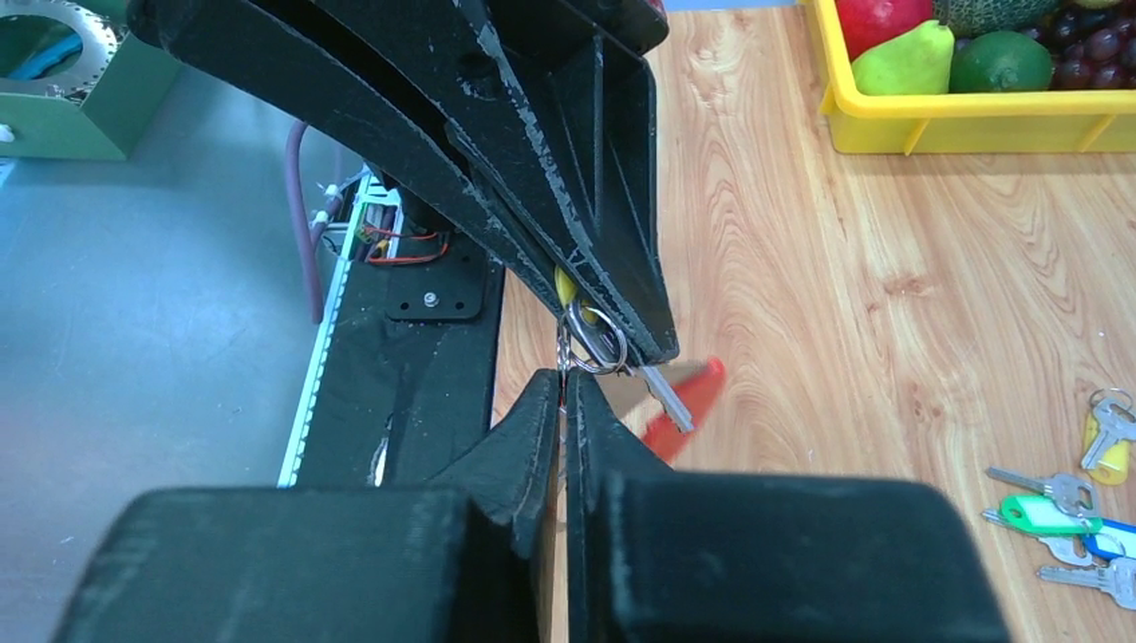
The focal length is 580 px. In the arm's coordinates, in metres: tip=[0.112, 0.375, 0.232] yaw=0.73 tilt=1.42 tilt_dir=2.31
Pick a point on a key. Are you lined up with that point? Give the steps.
Key: pixel (1087, 576)
Spot straight below the gripper: (572, 541)
Error right in the image ~ 0.274 m
Error up in the image ~ -0.020 m
Image right, in the arm's axes = (cos(yaw), sin(yaw)) = (cos(0.73), sin(0.73)) = (0.745, 0.667)
Image up, in the arm's axes = (-sin(yaw), cos(yaw)) = (-0.667, 0.745)
Move = error right * image right + error up * image up = 0.274 * (0.745, 0.667) + (-0.020) * (-0.667, 0.745) = (0.217, 0.168) m
Goal = tip + move = (0.112, 0.375) + (0.217, 0.168) = (0.329, 0.543) m
Distance to move = sqrt(0.217**2 + 0.168**2) = 0.274 m
Lined up (within 0.02 m)? 0.274 >= 0.02, so no
